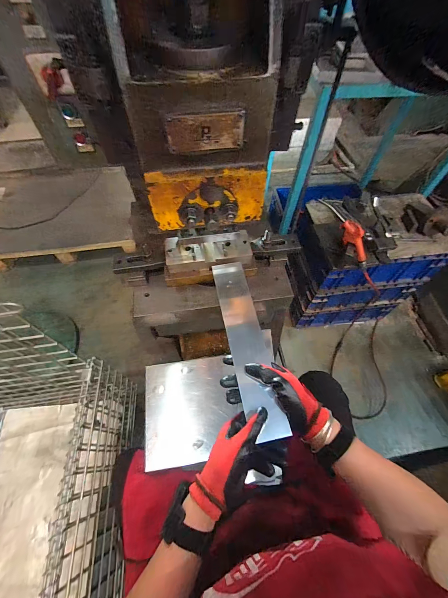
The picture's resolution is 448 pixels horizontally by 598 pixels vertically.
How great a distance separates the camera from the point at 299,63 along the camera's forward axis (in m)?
0.32

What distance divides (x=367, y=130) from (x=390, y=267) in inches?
69.13

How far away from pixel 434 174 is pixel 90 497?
1.57 meters

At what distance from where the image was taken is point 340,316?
47.55 inches

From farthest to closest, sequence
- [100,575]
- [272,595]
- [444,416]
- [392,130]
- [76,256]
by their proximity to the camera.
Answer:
1. [76,256]
2. [392,130]
3. [444,416]
4. [100,575]
5. [272,595]

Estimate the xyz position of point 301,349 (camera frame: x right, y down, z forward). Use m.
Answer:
(0.370, 0.241, 1.234)

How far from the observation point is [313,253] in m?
0.96

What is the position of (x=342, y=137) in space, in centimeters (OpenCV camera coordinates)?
(98.3, -134.6, 215.0)

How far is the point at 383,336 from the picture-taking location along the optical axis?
1219 mm

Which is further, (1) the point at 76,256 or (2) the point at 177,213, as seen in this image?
(1) the point at 76,256

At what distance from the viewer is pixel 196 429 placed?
60.8 centimetres

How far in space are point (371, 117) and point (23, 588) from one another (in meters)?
3.07

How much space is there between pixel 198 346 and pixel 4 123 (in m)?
1.68

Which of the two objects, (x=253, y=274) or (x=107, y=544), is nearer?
(x=253, y=274)

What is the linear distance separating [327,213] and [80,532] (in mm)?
1175

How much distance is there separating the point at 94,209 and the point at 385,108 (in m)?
2.19

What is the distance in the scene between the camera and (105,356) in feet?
3.79

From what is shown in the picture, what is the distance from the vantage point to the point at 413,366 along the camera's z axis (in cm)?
114.6

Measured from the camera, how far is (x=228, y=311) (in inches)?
18.94

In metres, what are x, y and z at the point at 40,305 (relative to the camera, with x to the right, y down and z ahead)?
(-0.910, 0.033, 1.284)

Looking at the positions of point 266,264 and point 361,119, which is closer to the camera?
point 266,264

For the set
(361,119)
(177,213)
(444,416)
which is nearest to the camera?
(177,213)

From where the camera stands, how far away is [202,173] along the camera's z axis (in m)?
0.35
